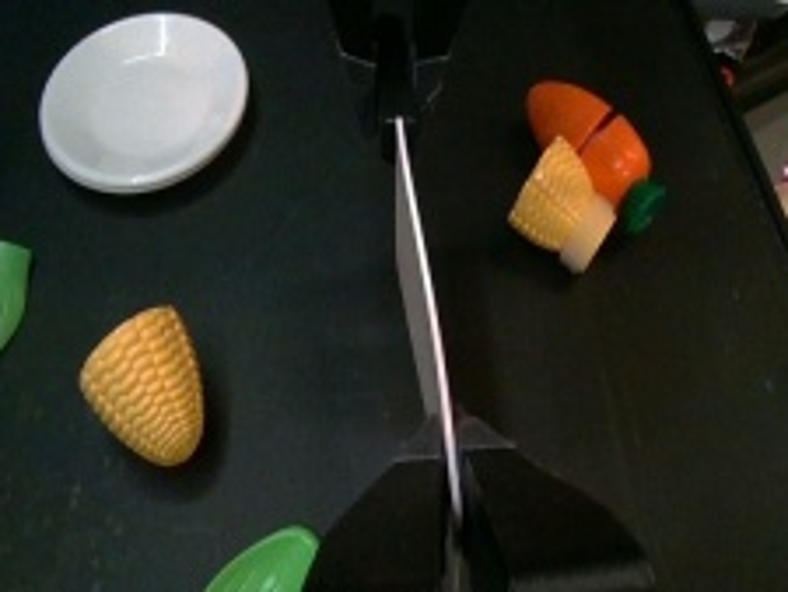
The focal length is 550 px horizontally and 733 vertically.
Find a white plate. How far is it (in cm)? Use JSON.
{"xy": [141, 103], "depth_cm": 30.8}
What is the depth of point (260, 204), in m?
0.290
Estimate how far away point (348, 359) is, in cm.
25.5
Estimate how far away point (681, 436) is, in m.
0.251
